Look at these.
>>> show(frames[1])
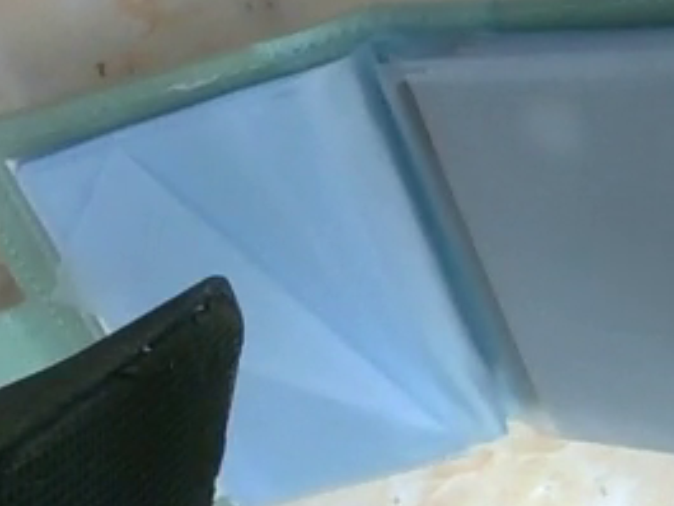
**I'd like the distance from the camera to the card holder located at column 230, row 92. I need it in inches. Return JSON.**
{"value_in": 7.4}

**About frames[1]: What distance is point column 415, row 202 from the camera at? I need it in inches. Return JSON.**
{"value_in": 7.6}

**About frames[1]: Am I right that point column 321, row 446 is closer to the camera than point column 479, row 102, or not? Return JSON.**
{"value": false}

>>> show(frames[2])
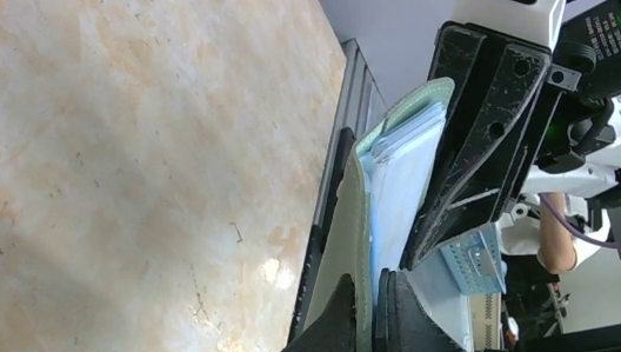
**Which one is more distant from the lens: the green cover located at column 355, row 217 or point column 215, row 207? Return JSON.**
{"value": "point column 215, row 207"}

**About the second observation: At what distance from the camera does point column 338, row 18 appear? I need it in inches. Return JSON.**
{"value_in": 29.8}

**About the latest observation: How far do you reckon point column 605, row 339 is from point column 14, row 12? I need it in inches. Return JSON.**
{"value_in": 176.1}

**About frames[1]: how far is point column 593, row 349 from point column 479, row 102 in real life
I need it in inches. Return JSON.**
{"value_in": 2.1}

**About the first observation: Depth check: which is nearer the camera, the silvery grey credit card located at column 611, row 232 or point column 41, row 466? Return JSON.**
{"value": "point column 41, row 466"}

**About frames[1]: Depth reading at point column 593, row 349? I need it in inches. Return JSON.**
{"value_in": 7.9}

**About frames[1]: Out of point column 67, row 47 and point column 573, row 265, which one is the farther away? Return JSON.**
{"value": "point column 67, row 47"}

